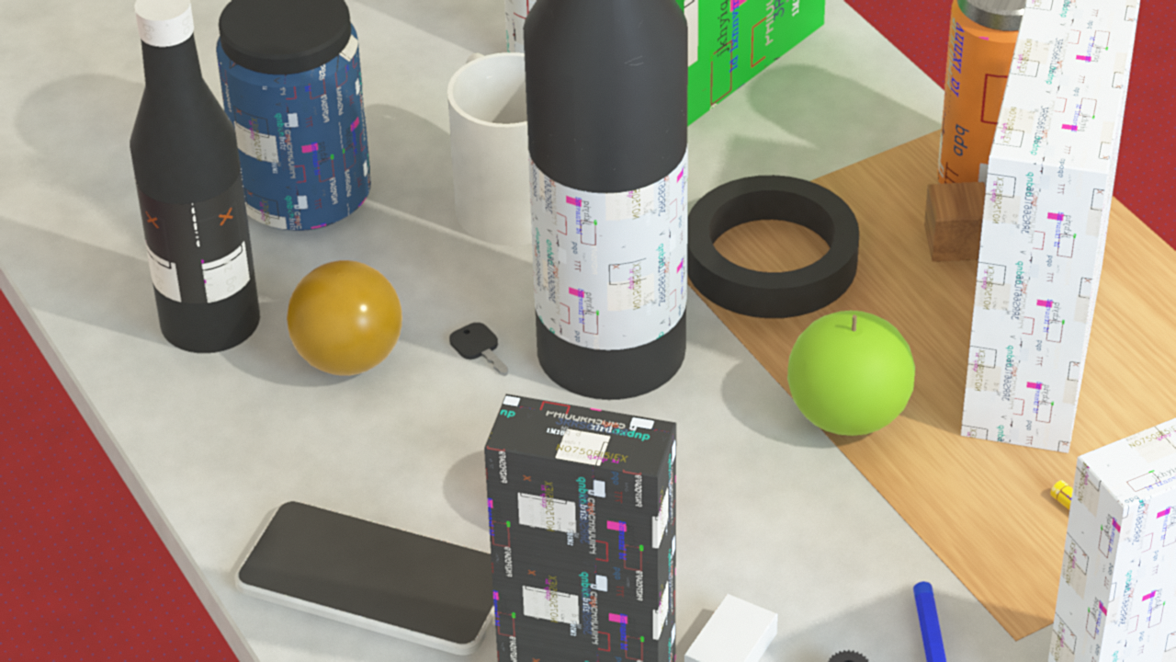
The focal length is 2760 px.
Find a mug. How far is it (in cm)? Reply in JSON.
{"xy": [491, 148], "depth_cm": 164.3}
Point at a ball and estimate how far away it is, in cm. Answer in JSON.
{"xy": [344, 317], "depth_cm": 156.5}
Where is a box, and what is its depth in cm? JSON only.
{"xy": [582, 533], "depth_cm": 134.1}
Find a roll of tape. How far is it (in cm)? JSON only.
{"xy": [763, 286], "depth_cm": 162.4}
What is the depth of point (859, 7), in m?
3.211
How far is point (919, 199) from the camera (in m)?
1.717
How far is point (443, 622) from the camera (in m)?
1.458
